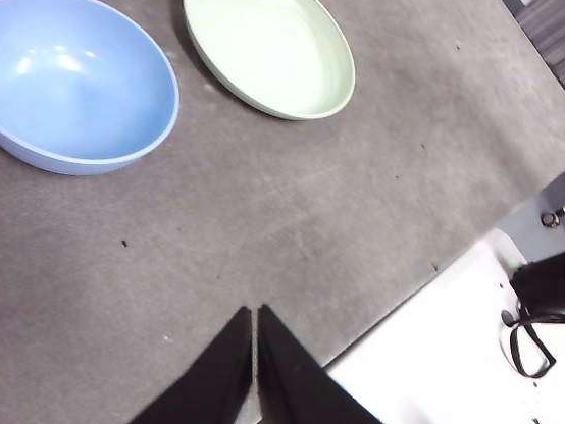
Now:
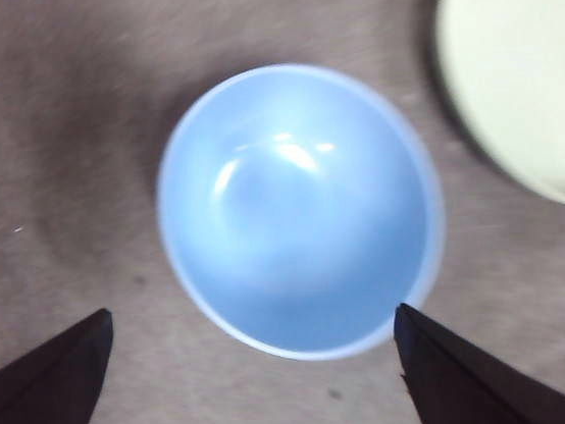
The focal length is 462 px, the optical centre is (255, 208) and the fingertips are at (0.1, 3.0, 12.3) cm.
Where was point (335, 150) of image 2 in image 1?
[103, 60]
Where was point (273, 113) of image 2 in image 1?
[48, 27]
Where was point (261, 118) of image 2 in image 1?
[39, 31]
